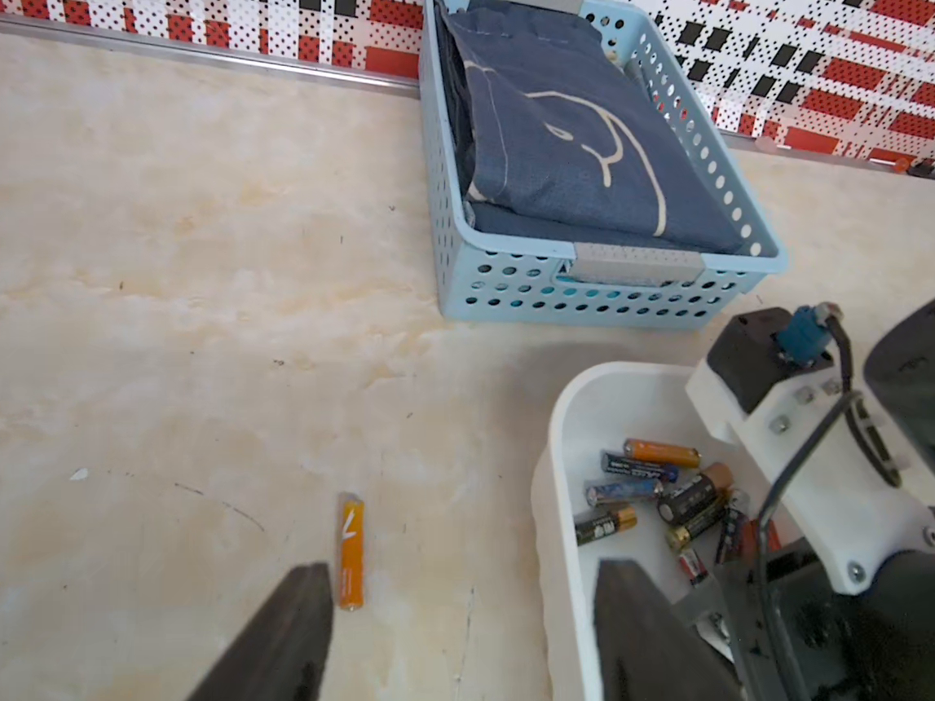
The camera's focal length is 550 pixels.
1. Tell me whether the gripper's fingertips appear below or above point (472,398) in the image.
below
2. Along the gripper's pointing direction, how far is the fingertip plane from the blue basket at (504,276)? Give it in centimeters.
22.2 cm
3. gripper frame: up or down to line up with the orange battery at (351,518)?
down
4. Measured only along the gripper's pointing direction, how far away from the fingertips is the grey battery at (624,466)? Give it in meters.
0.170 m
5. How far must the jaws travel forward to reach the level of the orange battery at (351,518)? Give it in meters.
0.122 m
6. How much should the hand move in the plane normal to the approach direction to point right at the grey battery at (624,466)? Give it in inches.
right by 3.6 in, then down by 5.5 in
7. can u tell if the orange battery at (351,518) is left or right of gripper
left
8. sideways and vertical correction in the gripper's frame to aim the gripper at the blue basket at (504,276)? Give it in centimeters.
right by 2.5 cm, then down by 5.4 cm
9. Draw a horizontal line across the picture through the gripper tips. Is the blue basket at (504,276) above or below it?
above
